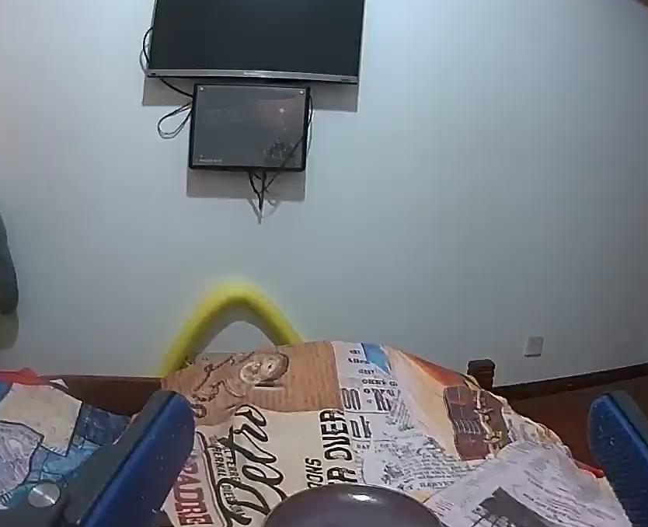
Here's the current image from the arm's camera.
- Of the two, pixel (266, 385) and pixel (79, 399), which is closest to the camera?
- pixel (266, 385)
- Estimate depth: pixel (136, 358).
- 1.69 m
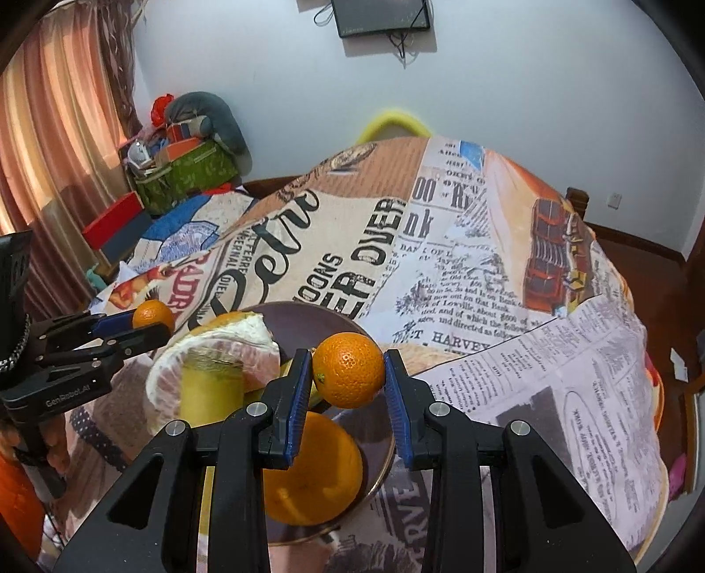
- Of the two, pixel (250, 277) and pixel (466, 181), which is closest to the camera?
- pixel (250, 277)
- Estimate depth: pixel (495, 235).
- 0.30 m
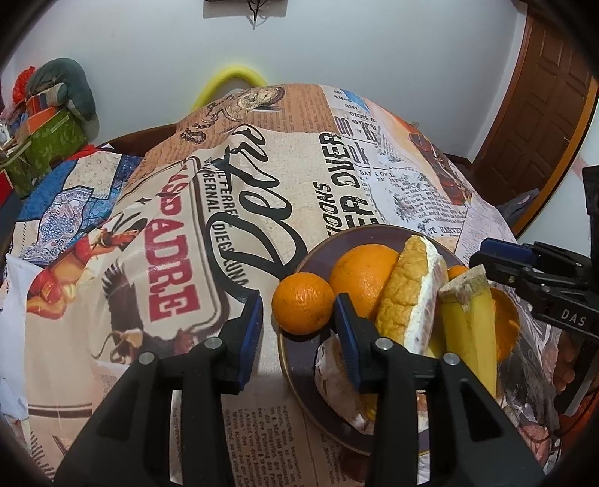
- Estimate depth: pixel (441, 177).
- 0.35 m
